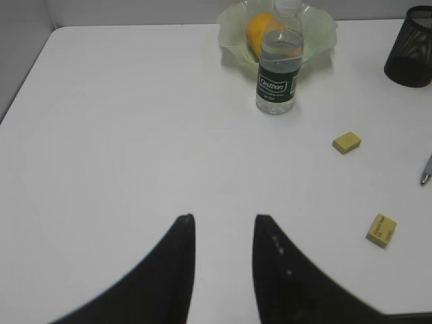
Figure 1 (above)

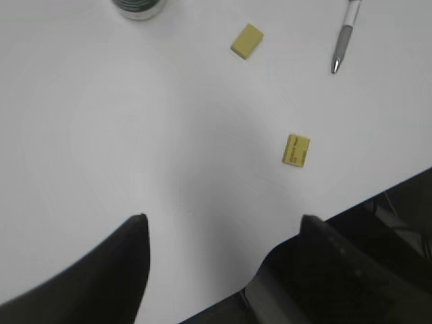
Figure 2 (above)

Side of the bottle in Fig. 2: left.
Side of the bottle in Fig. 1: right.
